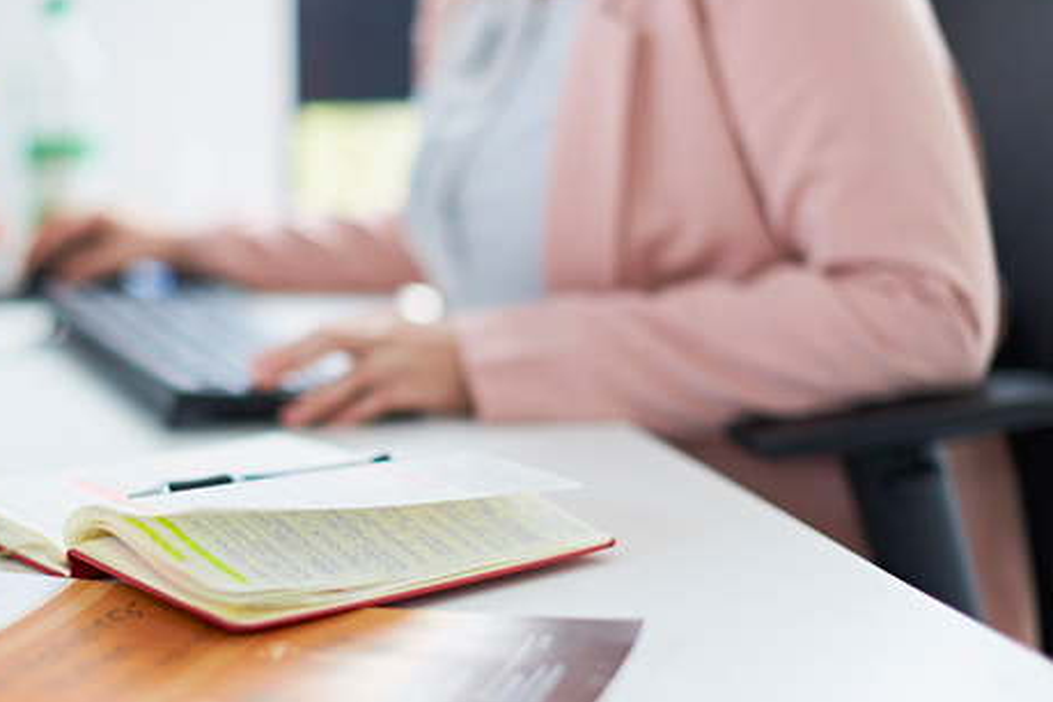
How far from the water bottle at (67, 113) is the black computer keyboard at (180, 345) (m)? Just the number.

0.74

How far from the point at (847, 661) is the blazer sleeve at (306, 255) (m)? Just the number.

0.94

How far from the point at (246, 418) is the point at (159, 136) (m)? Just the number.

0.96

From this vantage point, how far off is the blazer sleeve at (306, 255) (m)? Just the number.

1.74

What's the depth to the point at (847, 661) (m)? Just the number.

0.88

